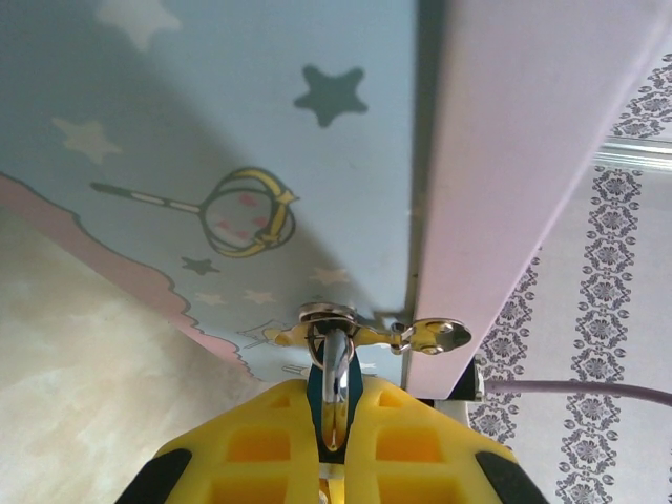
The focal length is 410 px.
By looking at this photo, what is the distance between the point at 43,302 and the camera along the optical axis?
97 mm

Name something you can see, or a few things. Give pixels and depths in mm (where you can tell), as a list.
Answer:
- tin box (263, 126)
- tiny padlock (334, 407): 73 mm
- silvery shackle (334, 362): 75 mm
- metal hasp (420, 336)

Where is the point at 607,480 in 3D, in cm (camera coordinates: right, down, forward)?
(39.2, 31.7, 57.5)

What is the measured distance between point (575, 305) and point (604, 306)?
0.040m

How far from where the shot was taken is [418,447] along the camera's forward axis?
0.236 ft

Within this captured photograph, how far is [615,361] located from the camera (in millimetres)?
612

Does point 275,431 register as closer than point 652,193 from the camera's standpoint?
Yes

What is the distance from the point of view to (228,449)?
0.215ft

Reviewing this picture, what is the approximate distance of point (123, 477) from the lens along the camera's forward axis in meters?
0.137

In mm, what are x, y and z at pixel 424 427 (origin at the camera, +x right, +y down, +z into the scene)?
(17, 30, 71)

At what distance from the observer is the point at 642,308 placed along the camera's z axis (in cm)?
62.3

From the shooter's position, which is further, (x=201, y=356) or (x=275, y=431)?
(x=201, y=356)

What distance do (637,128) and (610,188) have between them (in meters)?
0.097

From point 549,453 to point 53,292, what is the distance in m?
0.692

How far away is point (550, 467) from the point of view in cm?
59.3

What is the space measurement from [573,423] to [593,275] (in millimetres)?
229

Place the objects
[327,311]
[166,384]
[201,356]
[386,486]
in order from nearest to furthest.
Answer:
1. [386,486]
2. [327,311]
3. [166,384]
4. [201,356]

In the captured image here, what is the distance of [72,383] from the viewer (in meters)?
0.110
